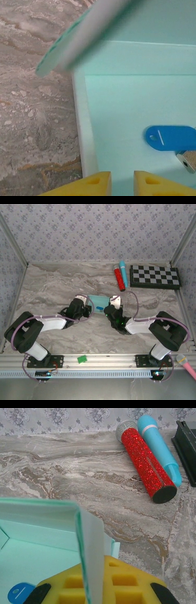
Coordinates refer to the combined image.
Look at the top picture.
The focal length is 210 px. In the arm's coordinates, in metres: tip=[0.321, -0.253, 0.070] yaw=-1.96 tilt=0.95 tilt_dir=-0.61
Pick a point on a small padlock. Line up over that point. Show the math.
Small padlock: pixel (191, 160)
Going straight down, the gripper lands at: (99, 191)
Error right in the picture ≈ 0.070 m
Error up in the picture ≈ 0.023 m
Picture right, in the arm's axes = (cos(yaw), sin(yaw)) = (cos(-1.96), sin(-1.96)) = (-0.379, -0.925)
Picture up, in the arm's axes = (-sin(yaw), cos(yaw)) = (0.925, -0.379)
Move = error right * picture right + error up * picture up = 0.070 * (-0.379, -0.925) + 0.023 * (0.925, -0.379) = (-0.005, -0.073) m
Goal = tip + move = (0.321, -0.253) + (-0.005, -0.073) = (0.316, -0.326) m
Distance to move = sqrt((-0.005)^2 + (-0.073)^2) = 0.073 m
Lined up to begin with (within 0.02 m)? 0.073 >= 0.02, so no
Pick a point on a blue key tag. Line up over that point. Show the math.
Blue key tag: pixel (172, 137)
Going straight down, the gripper lands at: (99, 191)
Error right in the picture ≈ 0.053 m
Error up in the picture ≈ 0.039 m
Picture right, in the arm's axes = (cos(yaw), sin(yaw)) = (cos(-1.96), sin(-1.96)) = (-0.379, -0.925)
Picture up, in the arm's axes = (-sin(yaw), cos(yaw)) = (0.925, -0.379)
Move = error right * picture right + error up * picture up = 0.053 * (-0.379, -0.925) + 0.039 * (0.925, -0.379) = (0.016, -0.064) m
Goal = tip + move = (0.321, -0.253) + (0.016, -0.064) = (0.337, -0.317) m
Distance to move = sqrt(0.016^2 + (-0.064)^2) = 0.066 m
Lined up to begin with (within 0.02 m)? 0.066 >= 0.02, so no
